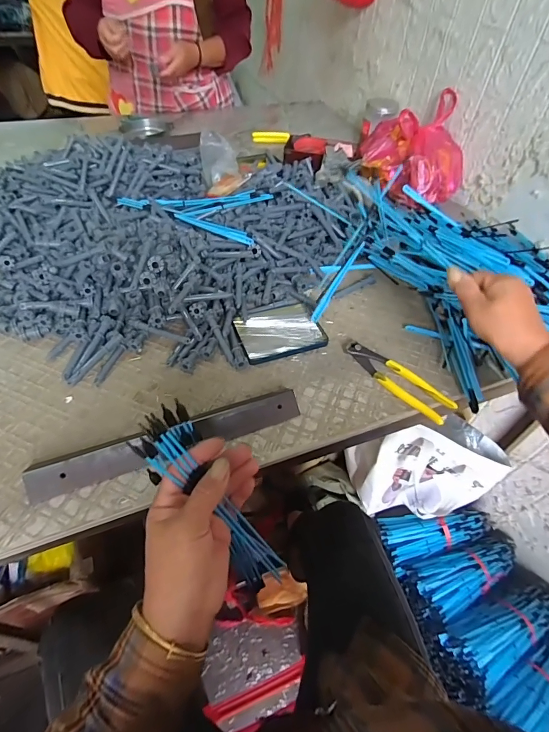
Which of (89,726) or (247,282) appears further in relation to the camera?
(247,282)

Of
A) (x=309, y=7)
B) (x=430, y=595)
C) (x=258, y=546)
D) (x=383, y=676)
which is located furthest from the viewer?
(x=309, y=7)

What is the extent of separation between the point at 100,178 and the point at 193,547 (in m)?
0.72

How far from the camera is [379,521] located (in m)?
0.96

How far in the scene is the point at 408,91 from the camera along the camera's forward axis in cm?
95.7

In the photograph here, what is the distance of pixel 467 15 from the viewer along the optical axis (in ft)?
2.49

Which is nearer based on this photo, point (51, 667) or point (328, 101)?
point (51, 667)

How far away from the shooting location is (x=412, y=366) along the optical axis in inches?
21.89

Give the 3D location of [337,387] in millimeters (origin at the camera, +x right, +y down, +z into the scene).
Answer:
(87, 30, 528)

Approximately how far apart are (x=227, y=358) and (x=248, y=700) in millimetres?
737

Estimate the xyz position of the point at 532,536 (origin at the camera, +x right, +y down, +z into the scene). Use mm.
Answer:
(619, 408, 910)

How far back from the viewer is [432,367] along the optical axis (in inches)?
21.95

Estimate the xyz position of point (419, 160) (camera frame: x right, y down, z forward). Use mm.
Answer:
(303, -428, 791)

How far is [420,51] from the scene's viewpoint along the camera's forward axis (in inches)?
34.89

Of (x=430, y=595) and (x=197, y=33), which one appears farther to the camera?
(x=197, y=33)

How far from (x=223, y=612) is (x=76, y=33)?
1.60m

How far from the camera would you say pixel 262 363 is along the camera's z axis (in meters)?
0.55

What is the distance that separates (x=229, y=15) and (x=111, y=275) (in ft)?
3.19

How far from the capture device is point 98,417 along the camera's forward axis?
0.48m

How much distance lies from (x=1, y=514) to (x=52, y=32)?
6.332ft

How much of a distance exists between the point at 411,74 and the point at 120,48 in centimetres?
71.9

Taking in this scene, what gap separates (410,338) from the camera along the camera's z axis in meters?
0.59

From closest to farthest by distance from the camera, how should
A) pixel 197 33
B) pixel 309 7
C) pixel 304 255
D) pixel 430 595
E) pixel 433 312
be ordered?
pixel 433 312 → pixel 304 255 → pixel 430 595 → pixel 197 33 → pixel 309 7
